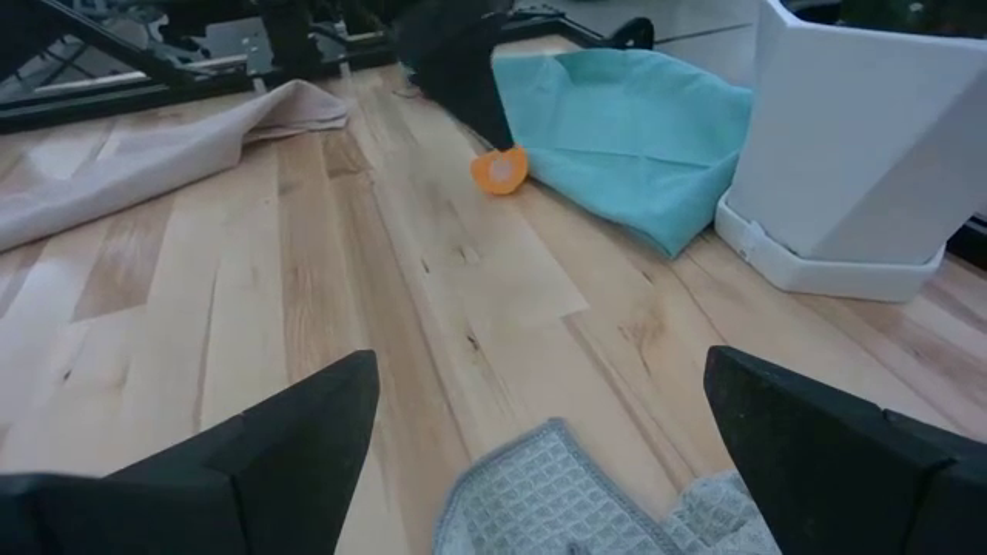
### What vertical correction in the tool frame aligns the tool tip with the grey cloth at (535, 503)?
9.7 centimetres down.

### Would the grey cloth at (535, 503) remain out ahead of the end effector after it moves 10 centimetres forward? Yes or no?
No.

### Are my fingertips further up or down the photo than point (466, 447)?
Up.

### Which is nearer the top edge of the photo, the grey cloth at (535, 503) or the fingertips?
The fingertips.

